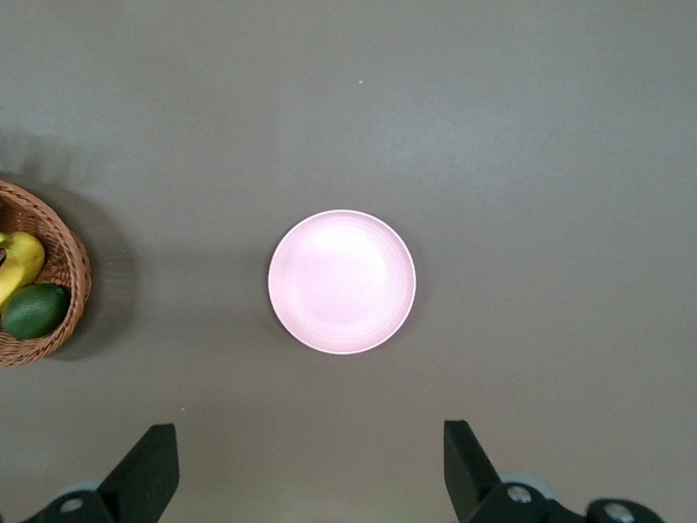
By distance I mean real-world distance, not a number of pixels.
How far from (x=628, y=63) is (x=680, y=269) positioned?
0.283m

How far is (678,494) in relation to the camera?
673 mm

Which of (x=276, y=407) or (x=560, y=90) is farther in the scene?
(x=276, y=407)

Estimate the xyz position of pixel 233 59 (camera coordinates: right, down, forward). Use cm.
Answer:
(-15.0, -26.3, 58.5)

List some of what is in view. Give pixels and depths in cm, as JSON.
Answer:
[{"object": "pink plate", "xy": [340, 282], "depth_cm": 62.2}]

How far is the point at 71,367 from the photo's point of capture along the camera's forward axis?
0.656 metres

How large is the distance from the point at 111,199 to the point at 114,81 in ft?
0.512

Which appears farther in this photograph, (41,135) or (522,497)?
(41,135)

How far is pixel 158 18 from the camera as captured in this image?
578mm

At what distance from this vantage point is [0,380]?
0.661 metres

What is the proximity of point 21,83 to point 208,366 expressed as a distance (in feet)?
1.505

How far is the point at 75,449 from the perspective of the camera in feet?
2.222

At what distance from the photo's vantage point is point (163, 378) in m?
0.656

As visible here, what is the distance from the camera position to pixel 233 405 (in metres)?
0.661

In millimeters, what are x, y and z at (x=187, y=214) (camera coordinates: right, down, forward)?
(-221, -64, 618)

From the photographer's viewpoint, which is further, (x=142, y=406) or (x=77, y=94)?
(x=142, y=406)

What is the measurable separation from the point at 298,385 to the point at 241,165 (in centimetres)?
32.1

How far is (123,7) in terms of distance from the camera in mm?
577
